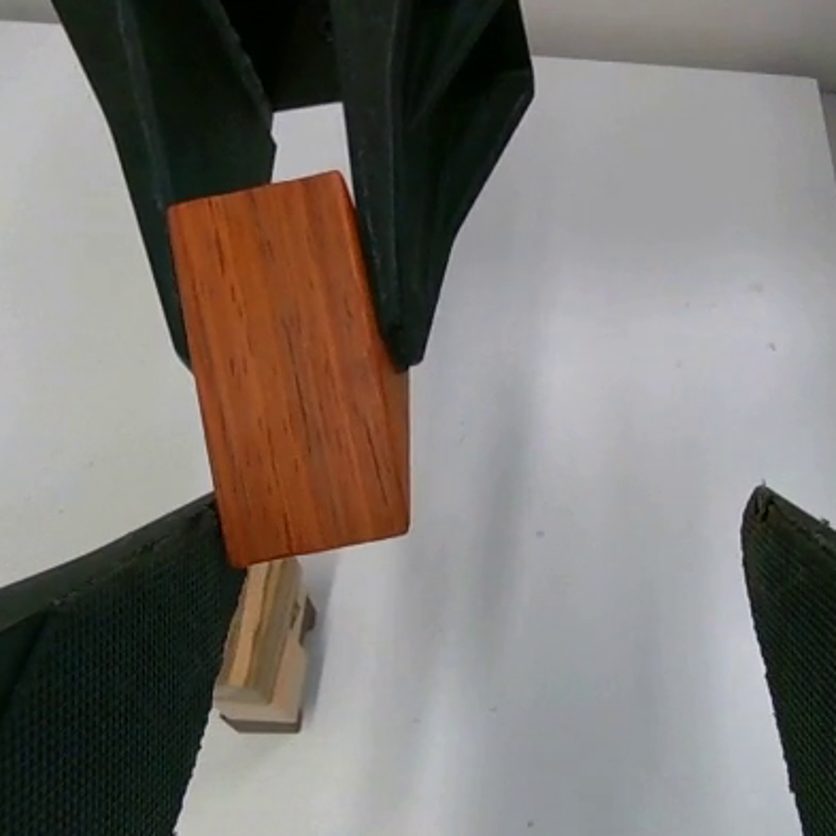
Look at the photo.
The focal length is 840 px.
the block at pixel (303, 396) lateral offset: Left: 29 millimeters
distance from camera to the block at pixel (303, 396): 132 millimeters
